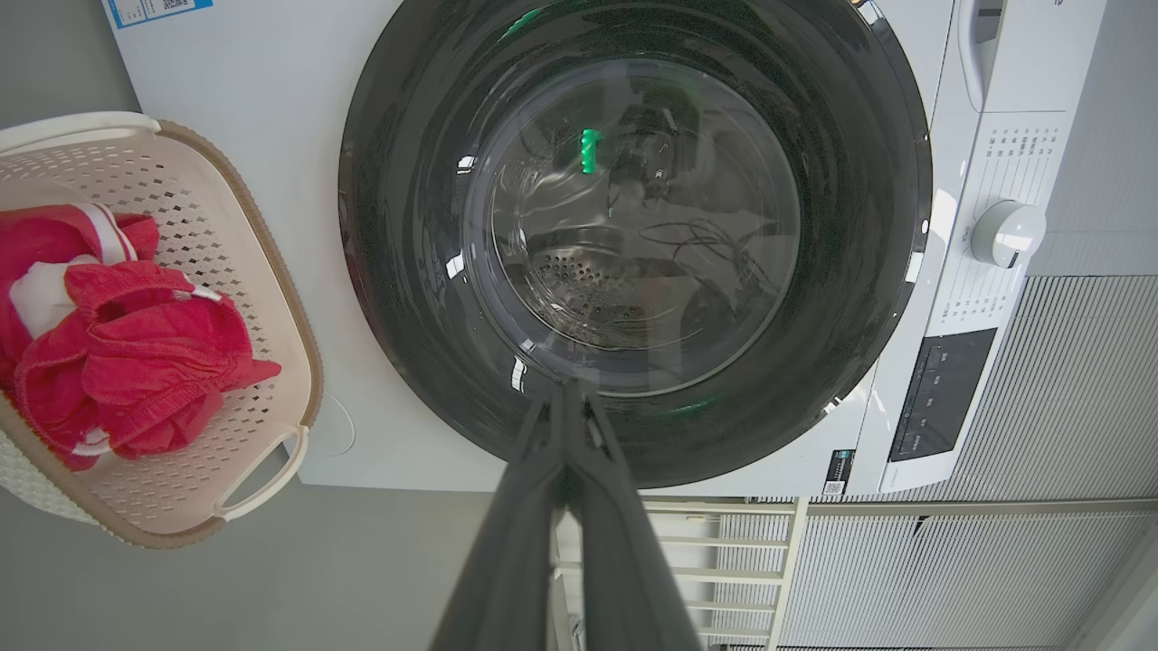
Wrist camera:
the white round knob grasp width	1.7 inches
